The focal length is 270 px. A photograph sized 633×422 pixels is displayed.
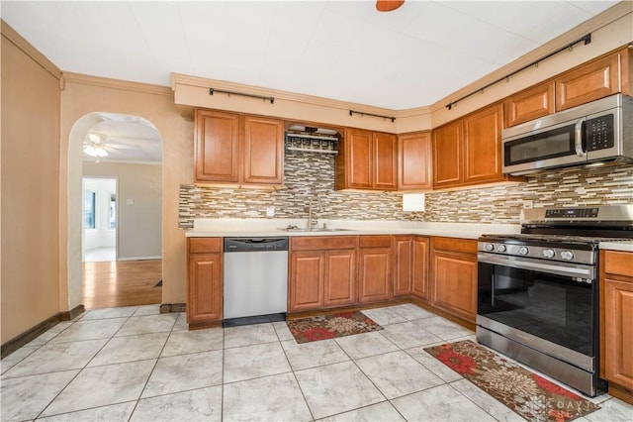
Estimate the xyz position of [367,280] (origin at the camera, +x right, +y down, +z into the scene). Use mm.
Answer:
(589, 806, 3164)

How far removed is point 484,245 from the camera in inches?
93.3

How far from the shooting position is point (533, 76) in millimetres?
2383

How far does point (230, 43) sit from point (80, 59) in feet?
5.01

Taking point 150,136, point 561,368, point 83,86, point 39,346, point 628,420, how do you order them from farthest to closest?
point 150,136, point 83,86, point 39,346, point 561,368, point 628,420

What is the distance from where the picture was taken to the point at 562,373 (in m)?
1.81

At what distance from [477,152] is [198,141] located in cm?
295

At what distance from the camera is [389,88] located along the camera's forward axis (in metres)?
3.05

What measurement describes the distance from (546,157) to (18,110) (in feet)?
14.3

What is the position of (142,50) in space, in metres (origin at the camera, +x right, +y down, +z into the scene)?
(-1.51, -1.39, 2.38)

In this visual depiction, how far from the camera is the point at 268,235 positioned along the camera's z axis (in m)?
2.78

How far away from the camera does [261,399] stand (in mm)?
1616

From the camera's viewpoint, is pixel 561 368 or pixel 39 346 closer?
pixel 561 368

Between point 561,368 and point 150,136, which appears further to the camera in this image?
point 150,136

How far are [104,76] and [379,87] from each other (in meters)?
2.92

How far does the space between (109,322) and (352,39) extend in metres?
3.50

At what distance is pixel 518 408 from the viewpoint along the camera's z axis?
1557 millimetres

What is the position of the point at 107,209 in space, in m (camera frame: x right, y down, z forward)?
(-6.90, -0.05, 9.04)

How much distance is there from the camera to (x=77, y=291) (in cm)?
299

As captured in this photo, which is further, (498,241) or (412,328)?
(412,328)

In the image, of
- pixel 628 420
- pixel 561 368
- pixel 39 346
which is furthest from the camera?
pixel 39 346

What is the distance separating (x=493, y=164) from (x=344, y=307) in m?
2.15

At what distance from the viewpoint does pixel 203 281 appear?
2609 millimetres
